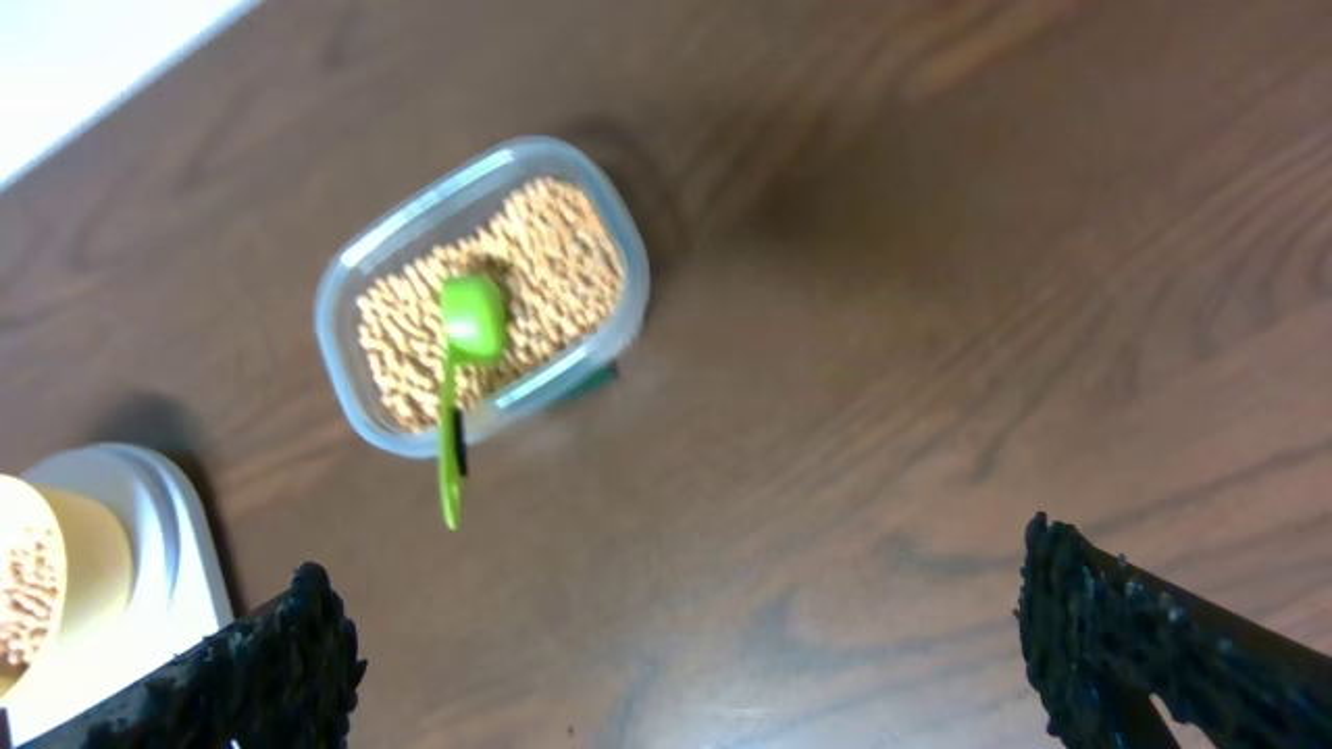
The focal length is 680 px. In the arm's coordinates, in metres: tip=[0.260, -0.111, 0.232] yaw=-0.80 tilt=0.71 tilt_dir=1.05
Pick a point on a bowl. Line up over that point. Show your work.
Bowl: pixel (450, 209)
Where the gripper would land: (779, 568)
Error right in the picture ≈ -0.151 m
Error up in the picture ≈ 0.172 m
Picture right, in the arm's axes = (cos(yaw), sin(yaw)) = (cos(-0.80), sin(-0.80)) = (0.697, -0.717)
Picture up, in the arm's axes = (-sin(yaw), cos(yaw)) = (0.717, 0.697)
Move = error right × picture right + error up × picture up = -0.151 × (0.697, -0.717) + 0.172 × (0.717, 0.697) = (0.018, 0.228) m
New position = tip + move = (0.260, -0.111) + (0.018, 0.228) = (0.278, 0.117) m
Distance to move = √(0.018² + 0.228²) = 0.229 m
Lined up before the move (within 0.02 m)? 0.229 ≥ 0.02, so no
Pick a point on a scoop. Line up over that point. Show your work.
Scoop: pixel (469, 294)
Where the gripper would land: (779, 568)
Error right in the picture ≈ -0.135 m
Error up in the picture ≈ 0.125 m
Picture right, in the arm's axes = (cos(yaw), sin(yaw)) = (cos(-0.80), sin(-0.80)) = (0.697, -0.717)
Picture up, in the arm's axes = (-sin(yaw), cos(yaw)) = (0.717, 0.697)
Move = error right × picture right + error up × picture up = -0.135 × (0.697, -0.717) + 0.125 × (0.717, 0.697) = (-0.004, 0.184) m
New position = tip + move = (0.260, -0.111) + (-0.004, 0.184) = (0.256, 0.073) m
Distance to move = √((-0.004)² + 0.184²) = 0.184 m
Lined up before the move (within 0.02 m)? 0.184 ≥ 0.02, so no
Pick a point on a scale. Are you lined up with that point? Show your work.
Scale: pixel (127, 477)
Where the gripper would land: (779, 568)
Error right in the picture ≈ -0.367 m
Error up in the picture ≈ 0.044 m
Picture right, in the arm's axes = (cos(yaw), sin(yaw)) = (cos(-0.80), sin(-0.80)) = (0.697, -0.717)
Picture up, in the arm's axes = (-sin(yaw), cos(yaw)) = (0.717, 0.697)
Move = error right × picture right + error up × picture up = -0.367 × (0.697, -0.717) + 0.044 × (0.717, 0.697) = (-0.224, 0.294) m
New position = tip + move = (0.260, -0.111) + (-0.224, 0.294) = (0.036, 0.183) m
Distance to move = √((-0.224)² + 0.294²) = 0.370 m
Lined up (within 0.02 m)? 0.370 ≥ 0.02, so no
